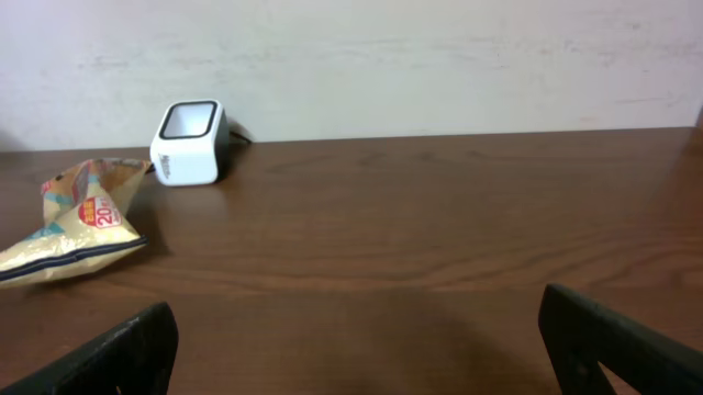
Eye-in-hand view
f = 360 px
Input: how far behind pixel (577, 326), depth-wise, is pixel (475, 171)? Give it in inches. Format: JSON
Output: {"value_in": 16.2}
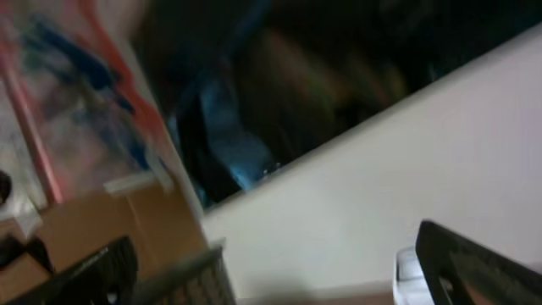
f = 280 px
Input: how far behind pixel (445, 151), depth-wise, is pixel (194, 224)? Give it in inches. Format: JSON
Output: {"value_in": 24.0}
